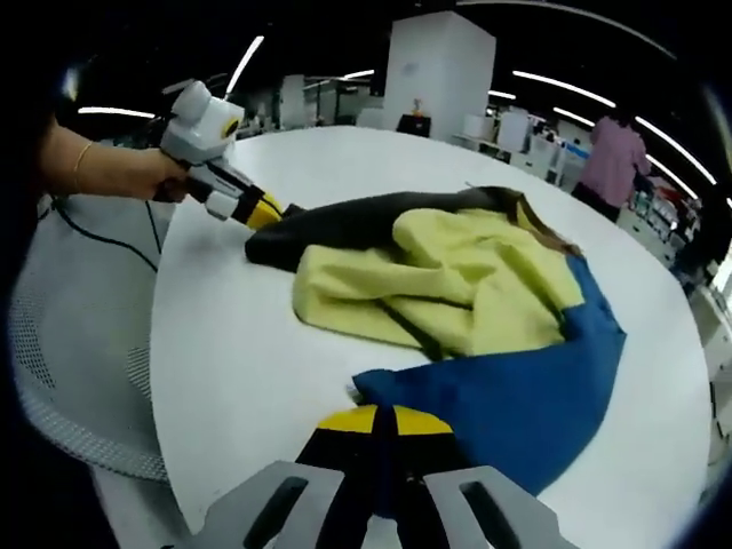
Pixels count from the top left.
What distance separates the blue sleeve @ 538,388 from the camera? Approximately 0.114 m
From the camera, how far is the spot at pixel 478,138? Approximately 2.027 m
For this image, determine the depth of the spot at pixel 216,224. Approximately 0.274 m
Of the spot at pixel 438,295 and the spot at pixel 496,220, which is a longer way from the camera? The spot at pixel 496,220
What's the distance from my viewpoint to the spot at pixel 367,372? Approximately 0.133 m
